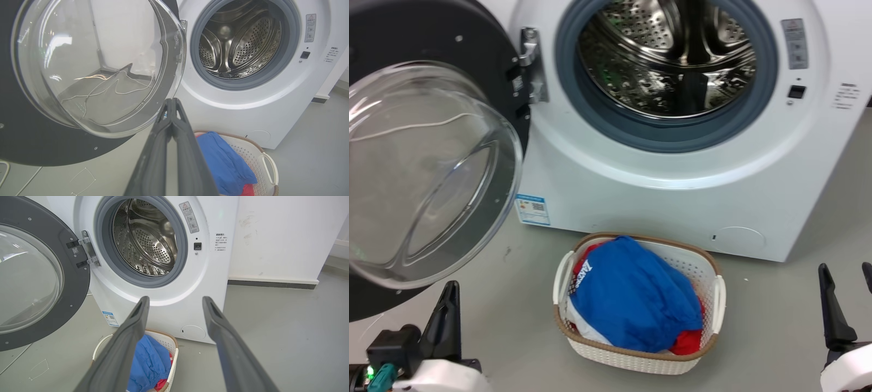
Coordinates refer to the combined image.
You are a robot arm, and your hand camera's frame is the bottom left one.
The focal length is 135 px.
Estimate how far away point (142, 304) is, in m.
0.10
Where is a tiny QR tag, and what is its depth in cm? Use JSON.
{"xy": [76, 250], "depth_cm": 47.4}
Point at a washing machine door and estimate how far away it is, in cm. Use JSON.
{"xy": [78, 283], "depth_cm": 50.5}
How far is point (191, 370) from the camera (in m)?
0.58
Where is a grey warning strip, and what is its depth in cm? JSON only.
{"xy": [189, 217], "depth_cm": 36.9}
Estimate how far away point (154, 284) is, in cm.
54.3
